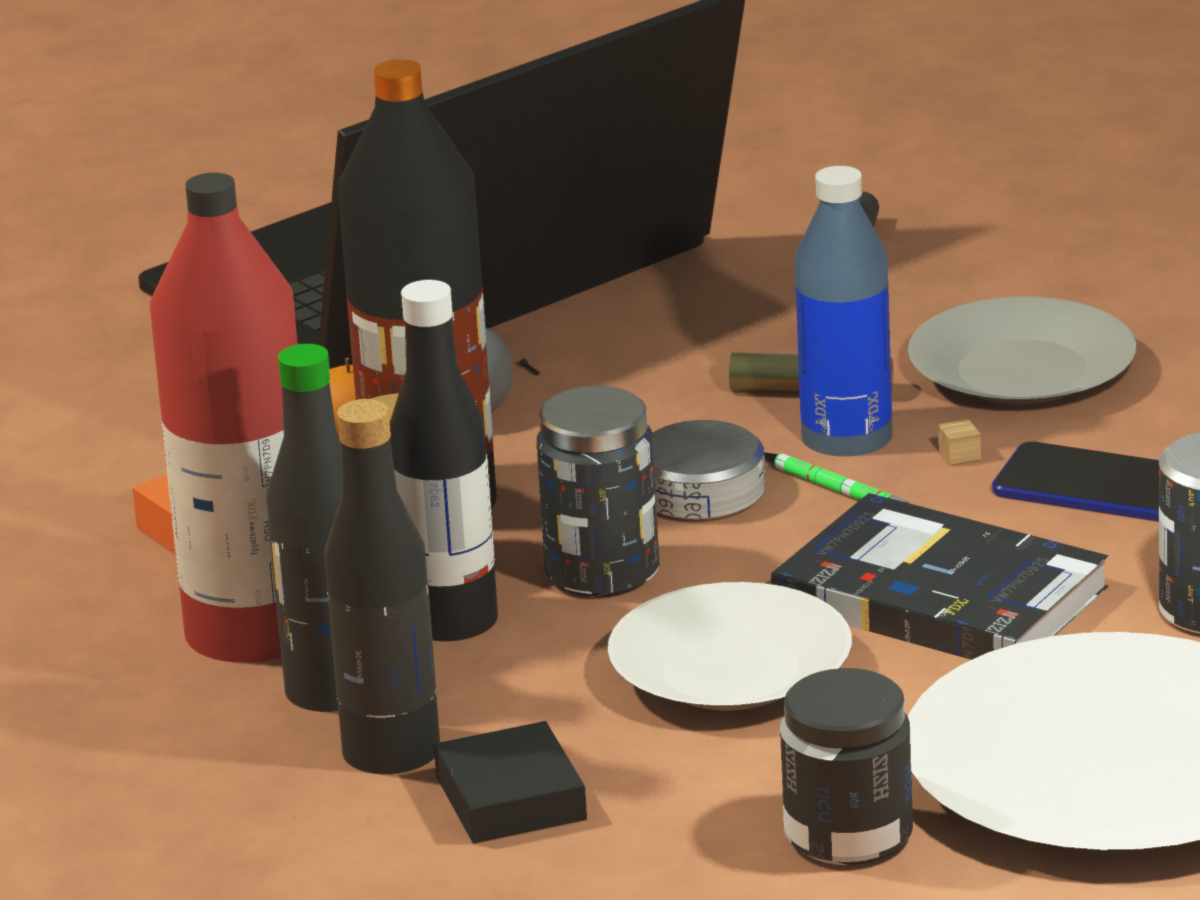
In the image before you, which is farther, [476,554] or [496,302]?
[496,302]

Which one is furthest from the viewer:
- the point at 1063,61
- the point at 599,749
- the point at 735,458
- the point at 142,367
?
the point at 1063,61

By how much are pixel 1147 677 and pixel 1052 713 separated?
66 millimetres

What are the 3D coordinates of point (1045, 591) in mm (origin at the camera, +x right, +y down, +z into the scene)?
(278, 88, 3070)

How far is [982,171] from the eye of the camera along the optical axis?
12.069 ft

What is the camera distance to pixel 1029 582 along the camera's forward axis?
3.081 m

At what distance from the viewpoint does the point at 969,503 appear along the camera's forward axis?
3224 mm

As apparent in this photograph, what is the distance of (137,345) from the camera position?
3494 millimetres

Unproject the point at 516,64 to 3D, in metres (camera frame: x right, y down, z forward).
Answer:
(-0.066, -0.305, 3.902)

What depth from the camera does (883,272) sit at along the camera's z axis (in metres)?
3.245

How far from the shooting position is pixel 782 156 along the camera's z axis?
12.208ft

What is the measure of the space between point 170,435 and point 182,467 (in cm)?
2.1

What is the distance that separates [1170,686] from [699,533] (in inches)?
14.49

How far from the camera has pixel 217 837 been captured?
2909 millimetres

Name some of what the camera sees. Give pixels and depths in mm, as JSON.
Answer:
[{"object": "jar", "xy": [846, 766], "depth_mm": 2809}, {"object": "bottle", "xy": [843, 323], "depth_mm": 3244}]

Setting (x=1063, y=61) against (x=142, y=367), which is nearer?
(x=142, y=367)

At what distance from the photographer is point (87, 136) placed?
12.539 ft

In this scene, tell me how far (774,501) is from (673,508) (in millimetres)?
71
